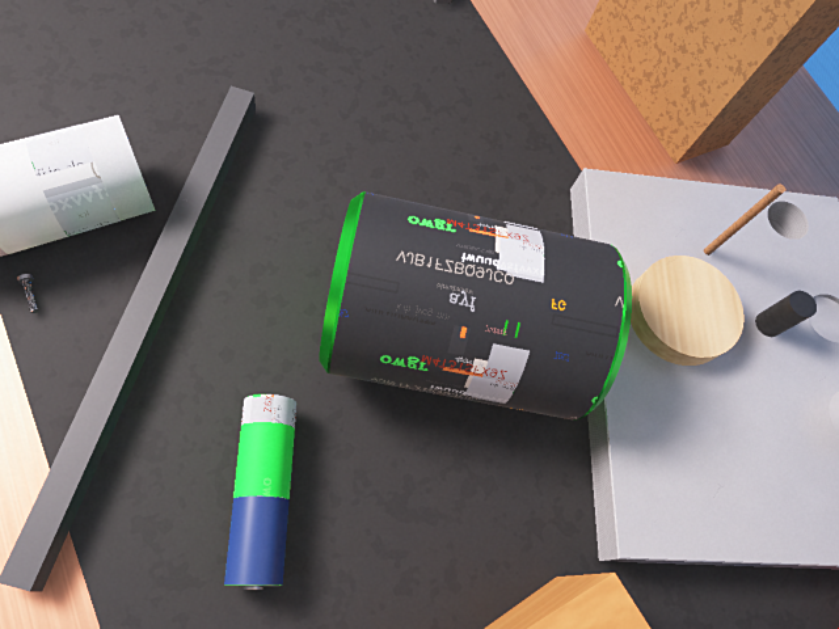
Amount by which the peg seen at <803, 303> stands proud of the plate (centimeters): 2.4
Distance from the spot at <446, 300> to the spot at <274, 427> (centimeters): 8.5
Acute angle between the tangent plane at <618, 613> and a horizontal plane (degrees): 18
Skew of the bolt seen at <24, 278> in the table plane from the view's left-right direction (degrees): 66
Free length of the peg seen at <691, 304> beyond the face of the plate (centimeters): 1.2
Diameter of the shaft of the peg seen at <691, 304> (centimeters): 5.0
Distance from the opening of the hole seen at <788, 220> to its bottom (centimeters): 1.6
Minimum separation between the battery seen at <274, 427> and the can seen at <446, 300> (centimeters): 1.8
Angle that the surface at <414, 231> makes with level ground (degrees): 14
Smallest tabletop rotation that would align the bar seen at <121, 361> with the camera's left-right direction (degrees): 76
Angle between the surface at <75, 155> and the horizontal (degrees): 10
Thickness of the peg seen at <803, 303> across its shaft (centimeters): 1.3
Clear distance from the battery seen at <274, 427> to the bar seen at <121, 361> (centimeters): 4.7
